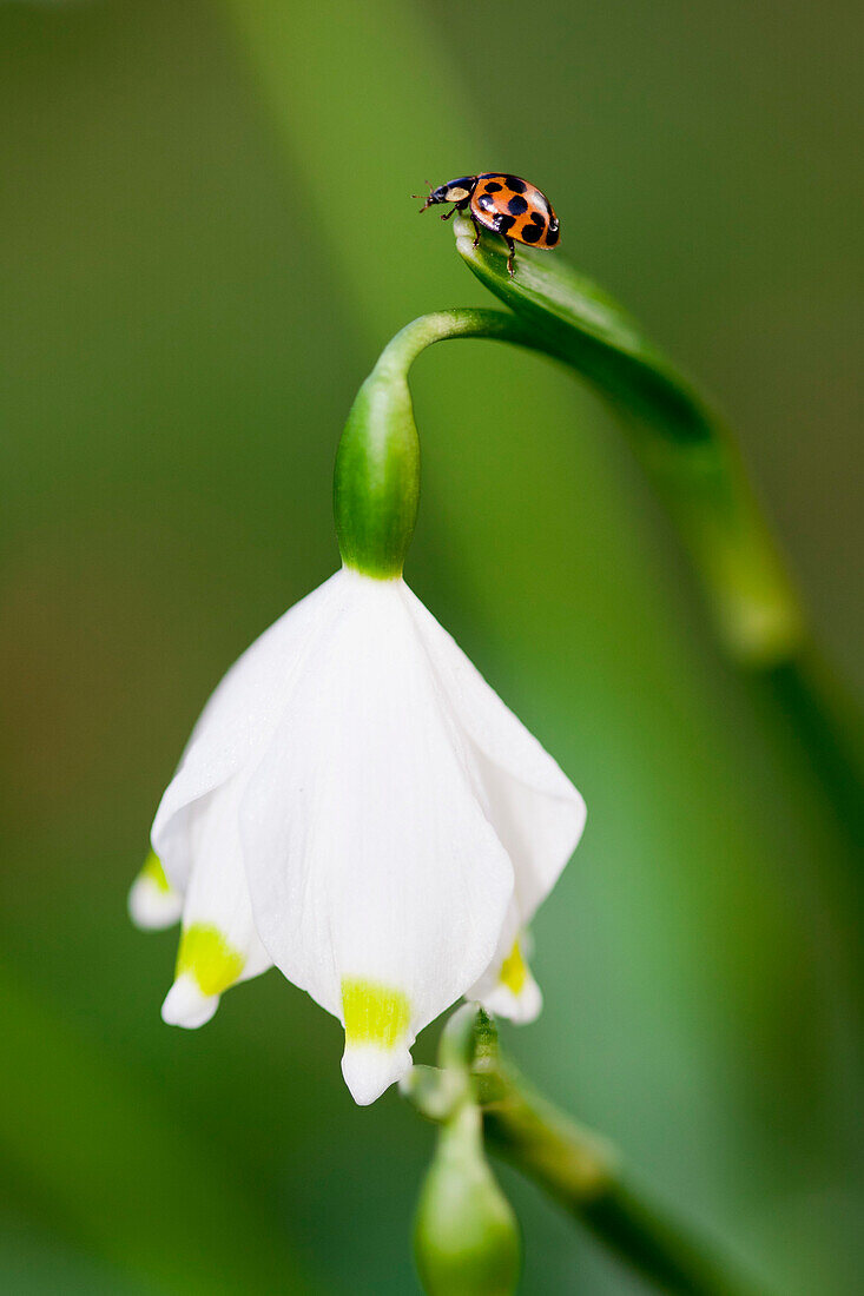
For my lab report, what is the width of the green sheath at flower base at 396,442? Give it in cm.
~0.5 cm

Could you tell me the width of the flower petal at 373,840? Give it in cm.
~1.5 cm

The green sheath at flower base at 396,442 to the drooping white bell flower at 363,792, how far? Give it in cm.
~2.1 cm

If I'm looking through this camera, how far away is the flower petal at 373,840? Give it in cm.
~12.6 cm

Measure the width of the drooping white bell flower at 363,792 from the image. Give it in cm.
~2.5 cm

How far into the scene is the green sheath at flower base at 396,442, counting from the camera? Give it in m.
~0.125 m

